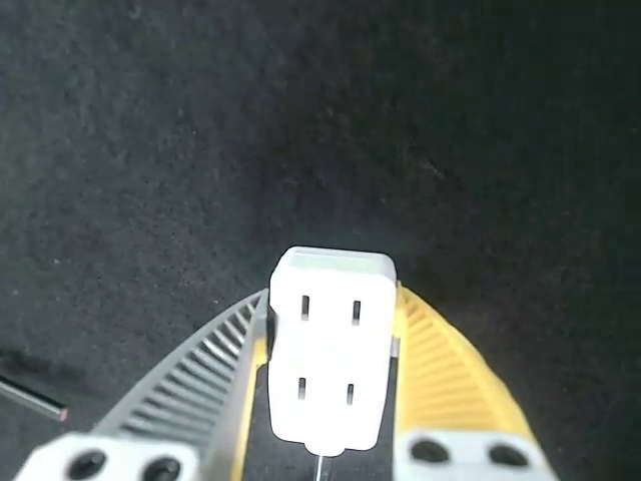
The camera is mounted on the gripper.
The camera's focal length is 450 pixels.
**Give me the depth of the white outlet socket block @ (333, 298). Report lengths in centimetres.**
It's roughly 10.7 centimetres from the lens.

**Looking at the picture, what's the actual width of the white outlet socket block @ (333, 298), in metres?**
0.028 metres wide.

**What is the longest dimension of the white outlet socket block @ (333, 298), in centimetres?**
5.5 centimetres end to end.

